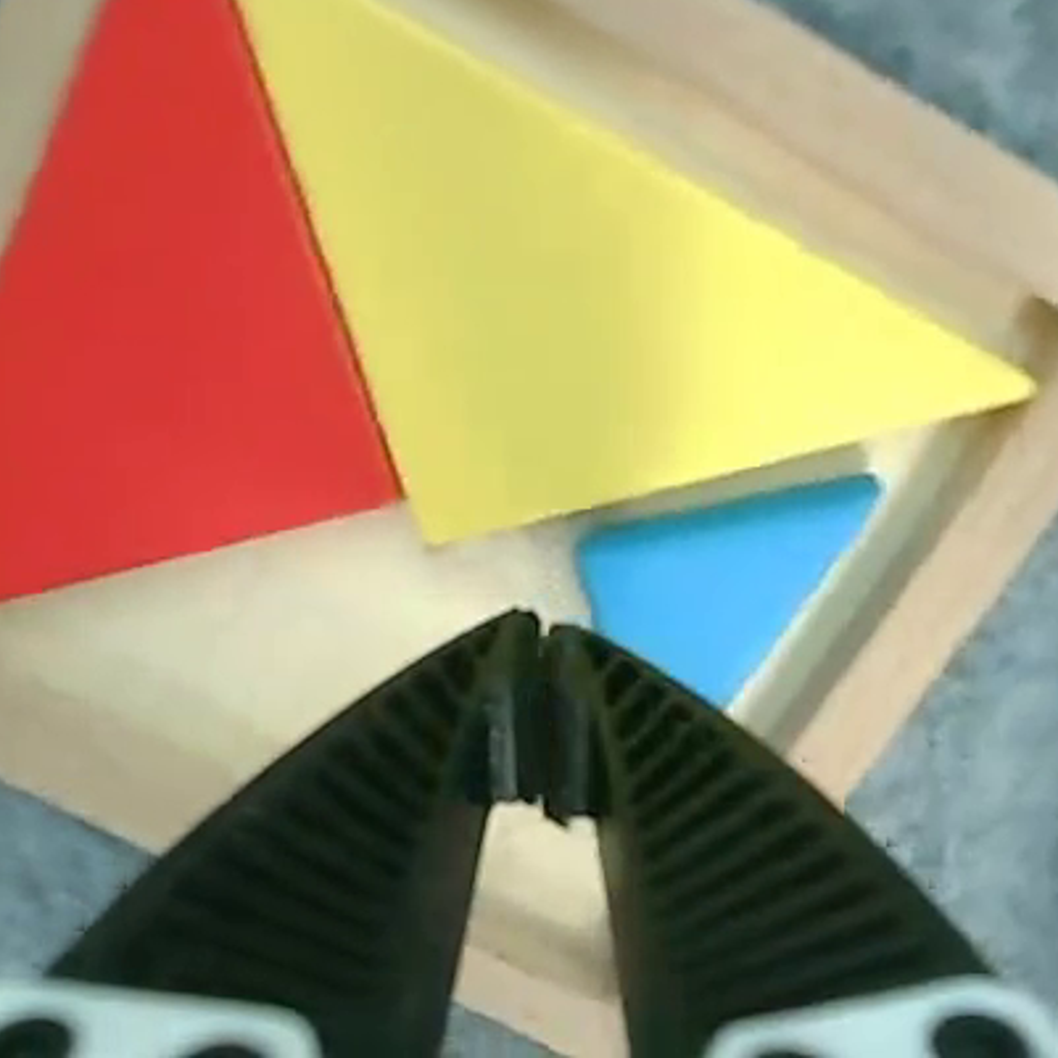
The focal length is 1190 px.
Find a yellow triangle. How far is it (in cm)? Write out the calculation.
Location: (581, 333)
Endpoints: (414, 505), (627, 143)
Size in pixels = sqrt((627 - 414)**2 + (505 - 143)**2) = 420 px
Real size ~ 4.5 cm
Distance = focal length * real size / size in pixels = 1190 * 4.5 / 420 = 12.8 cm
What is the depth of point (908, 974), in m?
0.081
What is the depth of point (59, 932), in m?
0.162
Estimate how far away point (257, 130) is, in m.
0.120
